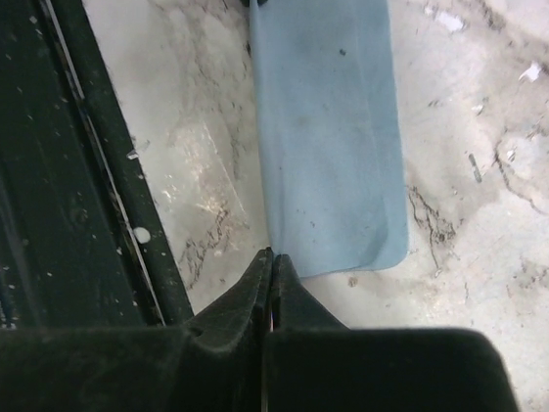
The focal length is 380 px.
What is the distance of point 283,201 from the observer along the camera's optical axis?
0.168 metres

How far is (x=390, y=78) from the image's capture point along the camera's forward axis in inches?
6.59

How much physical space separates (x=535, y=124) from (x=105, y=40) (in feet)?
0.656

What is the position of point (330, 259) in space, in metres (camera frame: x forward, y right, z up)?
(0.163, 0.024, -0.023)

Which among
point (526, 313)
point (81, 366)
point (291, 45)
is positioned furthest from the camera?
point (291, 45)

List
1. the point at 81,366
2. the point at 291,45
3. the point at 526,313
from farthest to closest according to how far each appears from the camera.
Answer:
the point at 291,45 → the point at 526,313 → the point at 81,366

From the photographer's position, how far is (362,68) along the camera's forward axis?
17.0 centimetres

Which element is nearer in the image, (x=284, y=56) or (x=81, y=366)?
(x=81, y=366)

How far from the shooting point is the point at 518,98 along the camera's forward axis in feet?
0.522

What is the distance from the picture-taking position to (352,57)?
6.72 inches

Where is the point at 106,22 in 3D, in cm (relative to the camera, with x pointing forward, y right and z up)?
(18.9, -8.1, 8.8)

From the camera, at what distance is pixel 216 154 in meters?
0.175

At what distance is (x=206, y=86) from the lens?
0.587 ft

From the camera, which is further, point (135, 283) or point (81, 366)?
point (135, 283)

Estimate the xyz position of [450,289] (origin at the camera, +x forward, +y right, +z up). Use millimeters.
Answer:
(156, 74, -35)

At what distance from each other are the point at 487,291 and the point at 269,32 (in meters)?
0.148

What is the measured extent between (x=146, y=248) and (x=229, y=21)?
11.2cm

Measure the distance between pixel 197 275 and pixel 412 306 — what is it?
0.094 meters

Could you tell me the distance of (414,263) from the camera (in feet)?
0.522

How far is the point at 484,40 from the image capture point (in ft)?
0.536

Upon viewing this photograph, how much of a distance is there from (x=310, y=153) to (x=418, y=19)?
0.077 meters

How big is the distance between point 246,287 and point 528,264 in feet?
0.401

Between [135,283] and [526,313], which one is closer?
[526,313]
